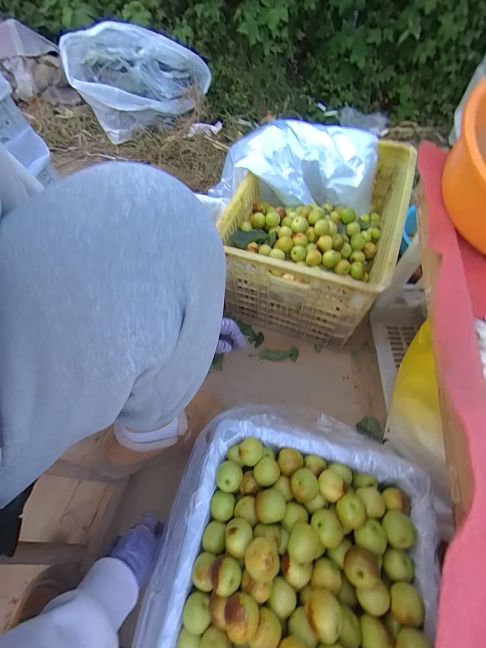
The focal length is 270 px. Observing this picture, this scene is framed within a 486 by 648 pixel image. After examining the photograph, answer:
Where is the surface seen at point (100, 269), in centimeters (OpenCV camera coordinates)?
(-9.0, -3.5, 17.4)

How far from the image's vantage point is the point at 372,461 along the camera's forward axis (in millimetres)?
361

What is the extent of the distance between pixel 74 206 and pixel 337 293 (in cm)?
45.5

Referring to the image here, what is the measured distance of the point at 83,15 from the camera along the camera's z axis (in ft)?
4.25

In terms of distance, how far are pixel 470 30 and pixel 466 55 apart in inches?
9.90

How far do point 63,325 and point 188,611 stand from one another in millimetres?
348

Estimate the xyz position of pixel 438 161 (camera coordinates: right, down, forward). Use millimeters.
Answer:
(283, -235, 398)

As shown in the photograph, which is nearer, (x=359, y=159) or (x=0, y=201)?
(x=0, y=201)

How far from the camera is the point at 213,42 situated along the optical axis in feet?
4.18

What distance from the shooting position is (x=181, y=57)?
3.886 feet

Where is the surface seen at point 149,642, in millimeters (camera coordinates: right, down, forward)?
(-109, 373, 322)

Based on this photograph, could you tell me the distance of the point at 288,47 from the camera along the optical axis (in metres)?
1.43

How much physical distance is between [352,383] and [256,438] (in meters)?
0.36

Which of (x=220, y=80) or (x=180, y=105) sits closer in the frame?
(x=180, y=105)

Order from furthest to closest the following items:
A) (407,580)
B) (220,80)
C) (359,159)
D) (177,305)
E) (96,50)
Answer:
(220,80) → (96,50) → (359,159) → (407,580) → (177,305)

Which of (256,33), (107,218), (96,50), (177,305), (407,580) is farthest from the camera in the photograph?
(256,33)

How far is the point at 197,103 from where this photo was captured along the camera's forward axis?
1.15 m

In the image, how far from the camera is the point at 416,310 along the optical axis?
2.256 ft

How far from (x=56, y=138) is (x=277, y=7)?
1.18 meters

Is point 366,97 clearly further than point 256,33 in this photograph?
Yes

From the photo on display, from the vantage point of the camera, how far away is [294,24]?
4.339 ft

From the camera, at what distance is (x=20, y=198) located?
19.9 cm

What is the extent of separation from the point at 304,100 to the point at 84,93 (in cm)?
106.9
